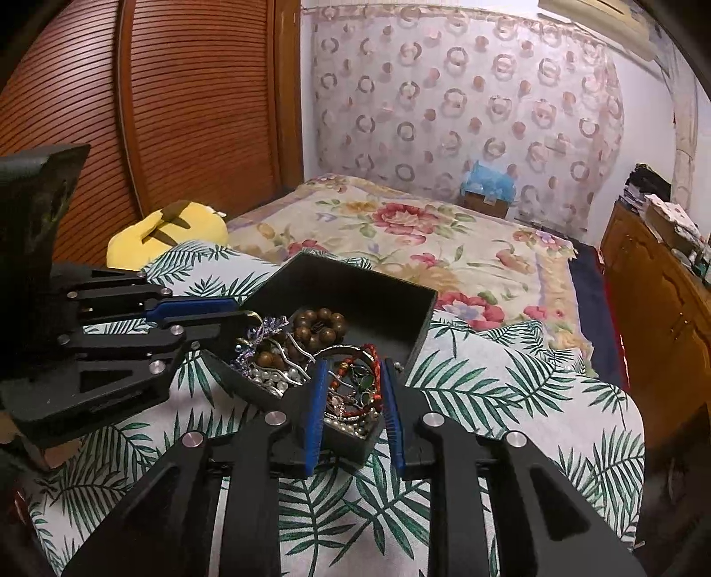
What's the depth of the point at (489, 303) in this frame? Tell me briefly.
683 mm from the camera.
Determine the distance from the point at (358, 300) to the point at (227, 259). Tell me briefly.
Roughly 211 mm in a straight line.
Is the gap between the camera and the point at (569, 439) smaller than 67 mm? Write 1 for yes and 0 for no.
0
